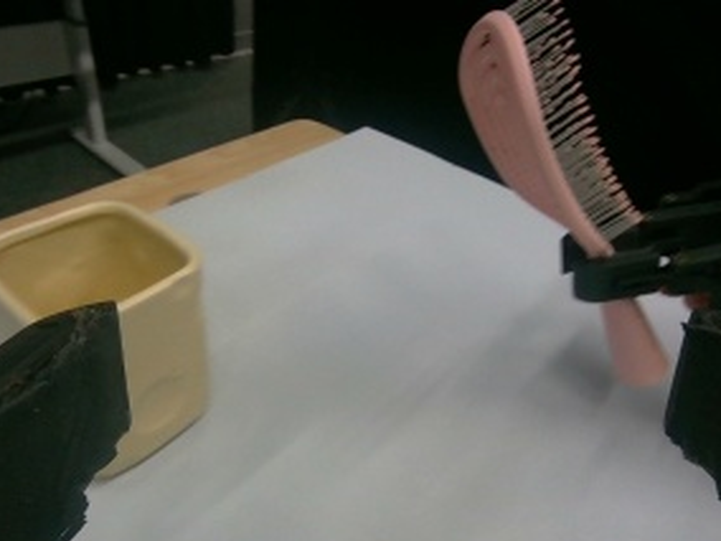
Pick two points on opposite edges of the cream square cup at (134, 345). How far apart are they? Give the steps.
Real size: about 12.9 cm
Edge pixels: (41, 218), (191, 423)
Size in the image = sqrt((191 - 41)^2 + (423 - 218)^2) = 254 px
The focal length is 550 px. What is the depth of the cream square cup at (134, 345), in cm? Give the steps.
Depth = focal length * real size / size in the image = 550 * 12.9 / 254 = 27.9 cm
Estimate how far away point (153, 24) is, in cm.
214.3
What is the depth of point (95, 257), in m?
0.293
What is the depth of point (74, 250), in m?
0.284
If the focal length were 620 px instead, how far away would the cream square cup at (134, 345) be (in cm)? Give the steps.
Depth = focal length * real size / size in the image = 620 * 12.9 / 254 = 31.5 cm
